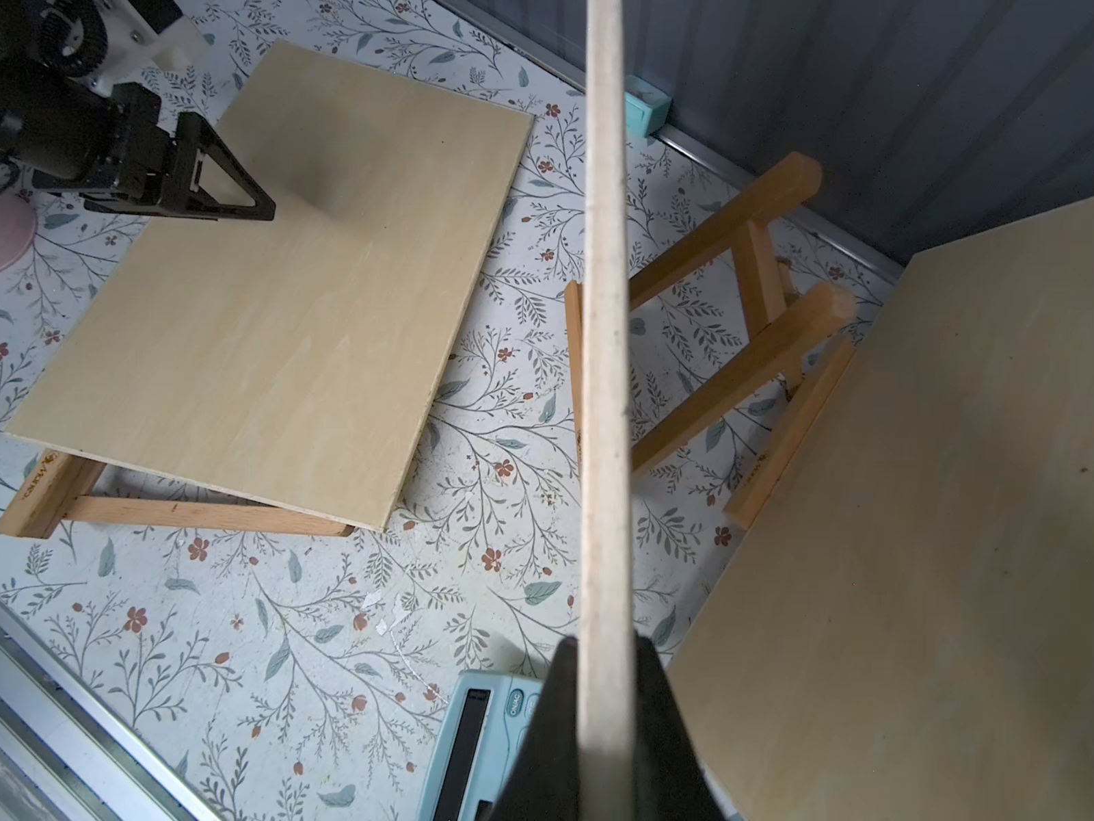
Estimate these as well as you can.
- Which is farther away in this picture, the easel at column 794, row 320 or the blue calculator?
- The blue calculator
